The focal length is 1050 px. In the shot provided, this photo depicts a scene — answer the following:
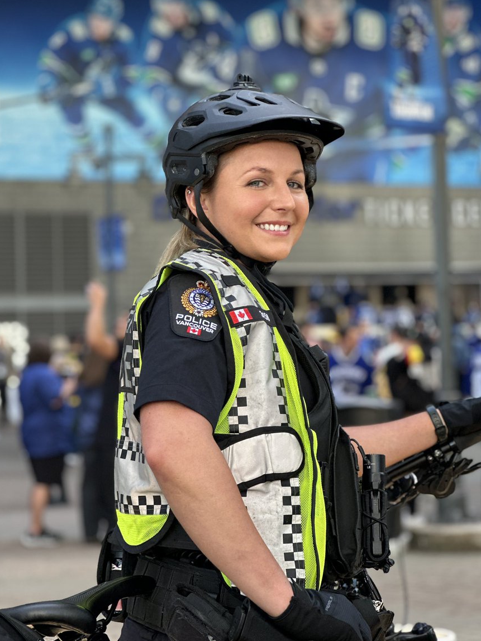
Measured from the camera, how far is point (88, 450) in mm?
9582

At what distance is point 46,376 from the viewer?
33.6 ft

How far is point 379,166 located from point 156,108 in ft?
29.6

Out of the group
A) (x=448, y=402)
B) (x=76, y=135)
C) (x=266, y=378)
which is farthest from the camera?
(x=76, y=135)

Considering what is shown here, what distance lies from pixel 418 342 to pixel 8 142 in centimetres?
2874

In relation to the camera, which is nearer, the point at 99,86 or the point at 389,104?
the point at 389,104

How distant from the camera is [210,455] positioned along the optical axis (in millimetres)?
2073

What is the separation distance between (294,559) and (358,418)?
6760mm

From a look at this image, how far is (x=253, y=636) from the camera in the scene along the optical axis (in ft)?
6.86

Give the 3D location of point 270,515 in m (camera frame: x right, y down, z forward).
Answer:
(0.06, 0.41, 2.19)

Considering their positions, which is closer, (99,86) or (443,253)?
(443,253)

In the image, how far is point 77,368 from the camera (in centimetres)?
1847

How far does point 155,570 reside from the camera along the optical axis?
2.31m

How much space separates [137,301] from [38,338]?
8158 millimetres

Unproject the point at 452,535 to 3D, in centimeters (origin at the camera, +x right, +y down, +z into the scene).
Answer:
(174, 176, 862)

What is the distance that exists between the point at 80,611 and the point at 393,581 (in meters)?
5.52

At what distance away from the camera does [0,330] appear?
3787 centimetres

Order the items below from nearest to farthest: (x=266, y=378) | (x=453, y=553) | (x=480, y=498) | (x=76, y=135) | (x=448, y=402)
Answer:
(x=266, y=378)
(x=448, y=402)
(x=453, y=553)
(x=480, y=498)
(x=76, y=135)

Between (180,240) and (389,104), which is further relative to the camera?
(389,104)

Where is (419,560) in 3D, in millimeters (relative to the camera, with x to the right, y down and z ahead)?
(1430, 1913, 8400)

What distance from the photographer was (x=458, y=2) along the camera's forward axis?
42.9 meters

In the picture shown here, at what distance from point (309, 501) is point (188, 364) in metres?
0.41

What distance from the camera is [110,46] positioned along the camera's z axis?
40.4m
